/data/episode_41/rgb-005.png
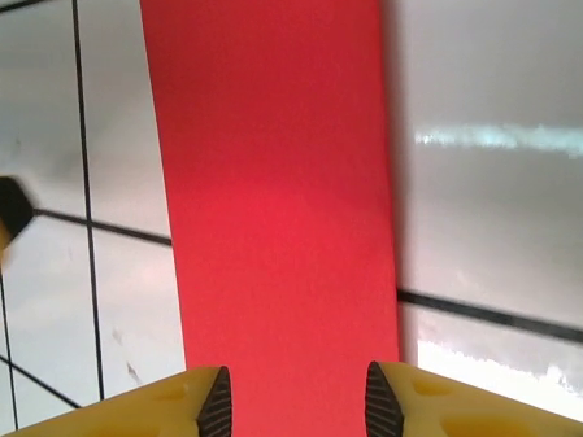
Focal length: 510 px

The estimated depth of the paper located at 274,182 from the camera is 0.160 m.
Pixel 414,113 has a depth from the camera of 0.129 m.
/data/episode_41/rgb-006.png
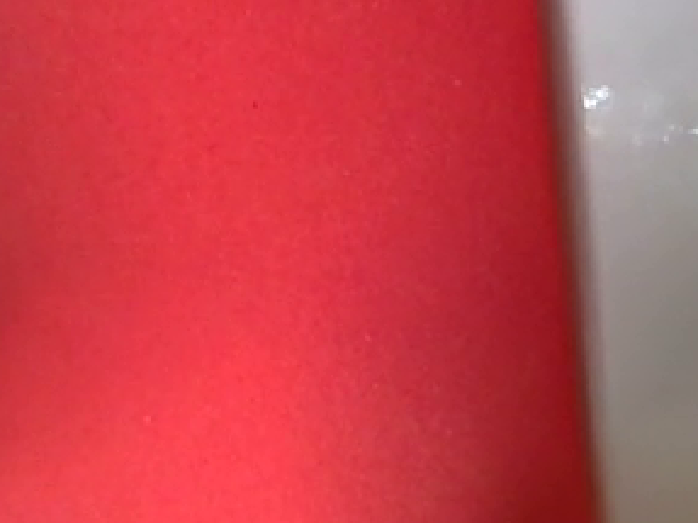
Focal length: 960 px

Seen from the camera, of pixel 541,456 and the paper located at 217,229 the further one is the paper located at 217,229.
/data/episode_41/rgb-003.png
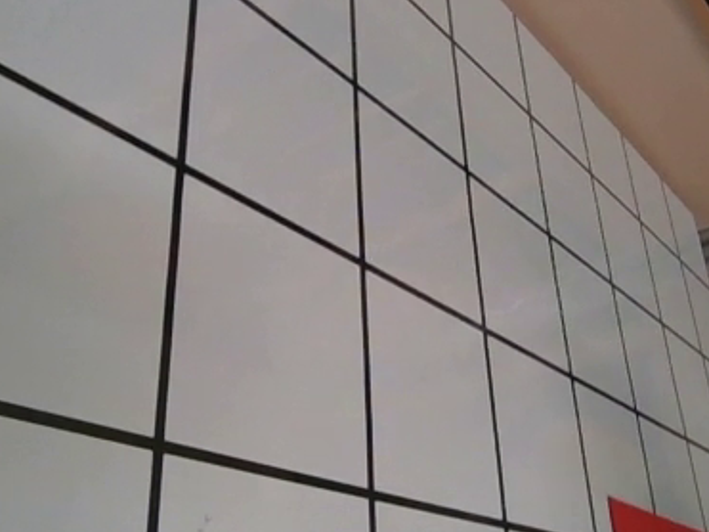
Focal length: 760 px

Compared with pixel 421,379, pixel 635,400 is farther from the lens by 0.203 m.
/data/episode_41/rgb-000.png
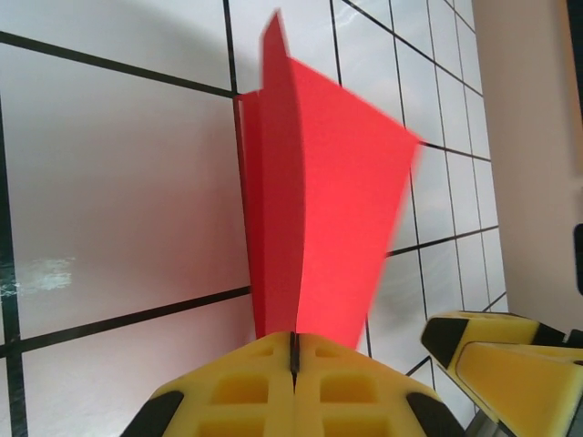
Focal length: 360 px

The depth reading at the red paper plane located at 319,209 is 0.124 m.
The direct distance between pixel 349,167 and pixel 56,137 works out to 0.103 m.
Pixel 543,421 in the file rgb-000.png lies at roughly 0.123 m from the camera.
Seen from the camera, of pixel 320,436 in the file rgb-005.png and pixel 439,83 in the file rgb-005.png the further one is pixel 320,436 in the file rgb-005.png.
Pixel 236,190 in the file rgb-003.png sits 0.284 m from the camera.
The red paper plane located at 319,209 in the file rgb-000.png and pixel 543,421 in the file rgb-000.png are 0.106 m apart.
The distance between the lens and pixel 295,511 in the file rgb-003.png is 0.251 m.
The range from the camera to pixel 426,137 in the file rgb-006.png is 0.087 m.
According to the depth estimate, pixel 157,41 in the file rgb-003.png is 0.278 m from the camera.
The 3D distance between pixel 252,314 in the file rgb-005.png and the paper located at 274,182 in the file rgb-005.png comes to 0.047 m.
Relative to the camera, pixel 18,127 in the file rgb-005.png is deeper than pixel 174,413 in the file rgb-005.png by 0.184 m.
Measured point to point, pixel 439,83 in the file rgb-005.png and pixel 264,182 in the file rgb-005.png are 0.063 m apart.
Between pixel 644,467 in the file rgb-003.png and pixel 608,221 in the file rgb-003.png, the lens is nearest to pixel 644,467 in the file rgb-003.png.
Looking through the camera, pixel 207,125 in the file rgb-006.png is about 0.105 m away.
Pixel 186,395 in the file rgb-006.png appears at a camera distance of 0.116 m.
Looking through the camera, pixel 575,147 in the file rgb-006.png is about 0.081 m away.
